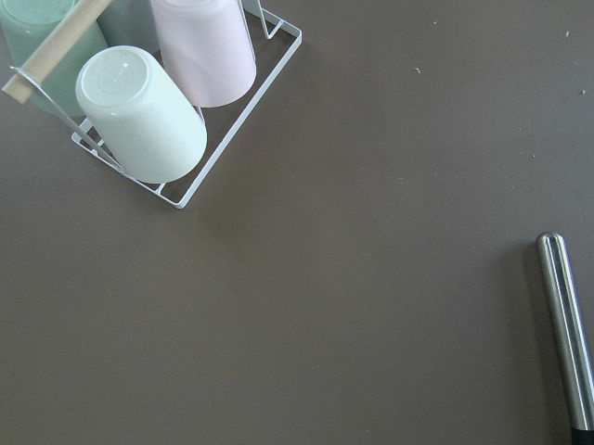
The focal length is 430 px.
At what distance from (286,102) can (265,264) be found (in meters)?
0.173

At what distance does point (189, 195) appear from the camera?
426 mm

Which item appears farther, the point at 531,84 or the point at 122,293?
the point at 531,84

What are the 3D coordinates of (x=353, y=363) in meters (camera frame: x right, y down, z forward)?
(0.051, 0.126, 0.393)

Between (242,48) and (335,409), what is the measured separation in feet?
1.031

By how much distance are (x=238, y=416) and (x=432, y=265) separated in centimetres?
22.6

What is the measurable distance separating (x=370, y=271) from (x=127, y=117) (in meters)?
0.251

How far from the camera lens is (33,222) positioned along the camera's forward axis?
42.2cm

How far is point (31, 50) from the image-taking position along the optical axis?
293 mm

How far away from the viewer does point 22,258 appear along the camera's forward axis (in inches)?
16.30

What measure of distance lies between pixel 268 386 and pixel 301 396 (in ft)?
0.100

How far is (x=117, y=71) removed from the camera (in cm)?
27.9

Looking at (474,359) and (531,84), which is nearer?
(474,359)

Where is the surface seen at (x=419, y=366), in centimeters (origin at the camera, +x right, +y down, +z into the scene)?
(11.0, 12.9, 39.2)

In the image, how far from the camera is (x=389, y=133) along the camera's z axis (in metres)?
0.446

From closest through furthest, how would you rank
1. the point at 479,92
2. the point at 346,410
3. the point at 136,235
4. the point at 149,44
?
the point at 149,44, the point at 346,410, the point at 136,235, the point at 479,92

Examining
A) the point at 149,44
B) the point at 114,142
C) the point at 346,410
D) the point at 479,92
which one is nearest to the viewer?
the point at 114,142

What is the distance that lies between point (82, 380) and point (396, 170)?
0.357 m

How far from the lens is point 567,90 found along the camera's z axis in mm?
459

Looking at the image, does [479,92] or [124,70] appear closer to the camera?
[124,70]

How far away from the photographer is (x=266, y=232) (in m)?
0.421

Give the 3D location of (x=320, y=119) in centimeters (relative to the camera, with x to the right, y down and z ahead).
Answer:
(2.4, -11.0, 45.0)

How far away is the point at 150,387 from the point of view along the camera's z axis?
0.387 meters
